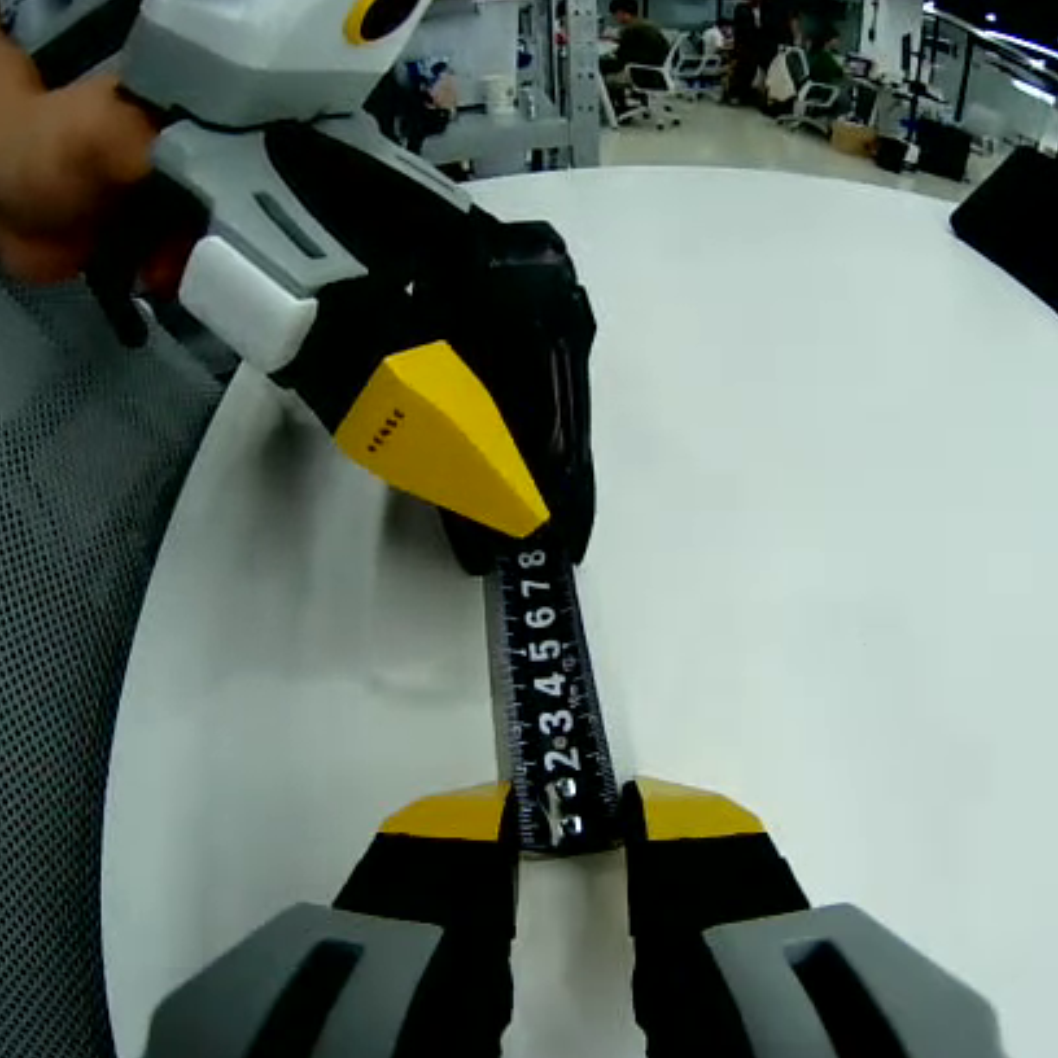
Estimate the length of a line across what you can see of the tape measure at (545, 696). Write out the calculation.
Real size ≈ 2.4 cm
Endpoints: (495, 705), (595, 688)
Size in pixels = √((595 - 495)² + (705 - 688)²) = 101 px
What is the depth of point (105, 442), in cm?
17.8
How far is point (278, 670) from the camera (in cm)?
14.9
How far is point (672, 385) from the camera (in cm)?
21.9
